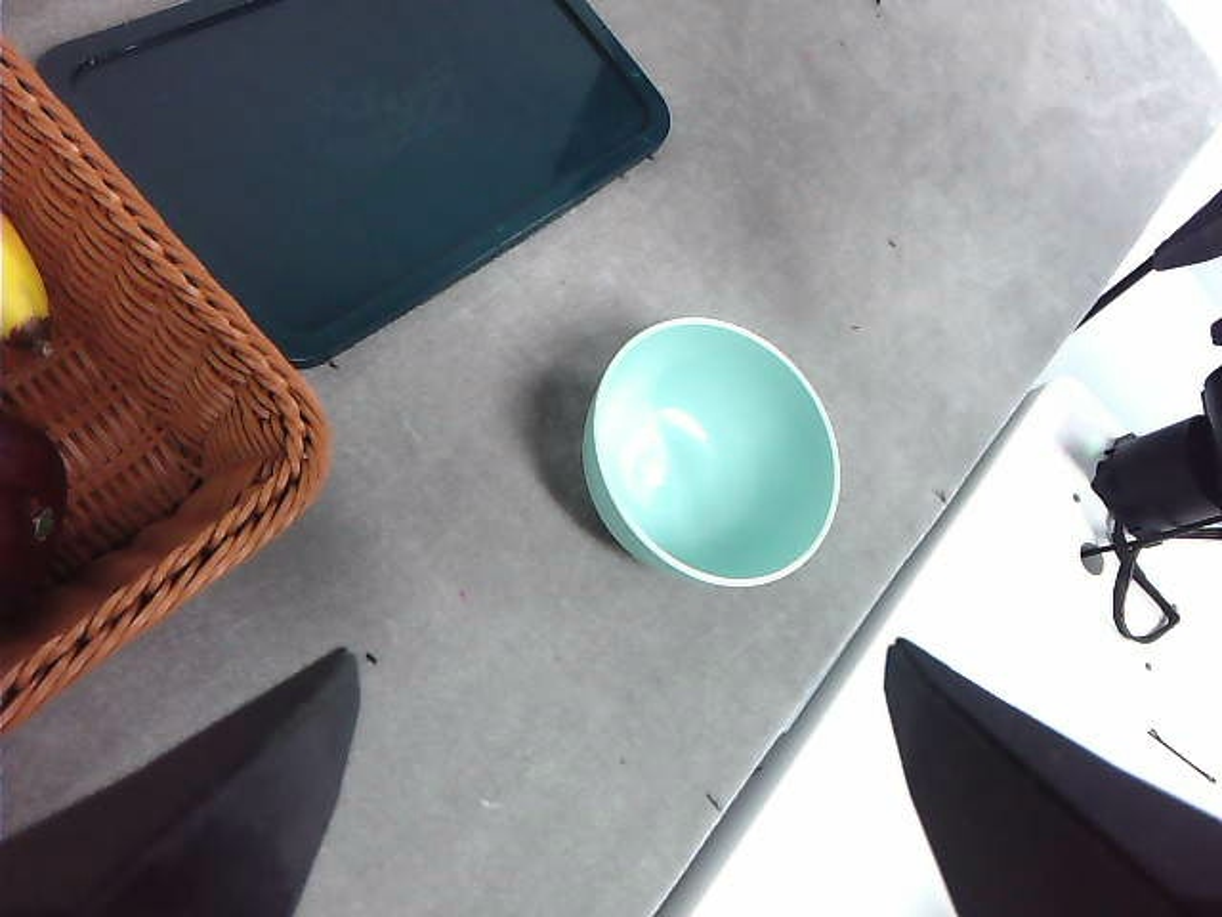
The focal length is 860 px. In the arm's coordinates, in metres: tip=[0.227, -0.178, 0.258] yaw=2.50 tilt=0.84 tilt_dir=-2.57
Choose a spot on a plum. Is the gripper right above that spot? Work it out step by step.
Plum: pixel (21, 503)
Spot straight below the gripper: (403, 777)
Error right in the image: about -0.129 m
Error up in the image: about 0.073 m
Image right, in the arm's axes = (cos(yaw), sin(yaw)) = (cos(2.50), sin(2.50)) = (-0.801, 0.598)
Image up, in the arm's axes = (-sin(yaw), cos(yaw)) = (-0.598, -0.801)
Move = error right * image right + error up * image up = -0.129 * (-0.801, 0.598) + 0.073 * (-0.598, -0.801) = (0.060, -0.136) m
Goal = tip + move = (0.227, -0.178) + (0.060, -0.136) = (0.287, -0.314) m
Length of the move = sqrt(0.060^2 + (-0.136)^2) = 0.149 m
Lined up (within 0.02 m)? 0.149 >= 0.02, so no
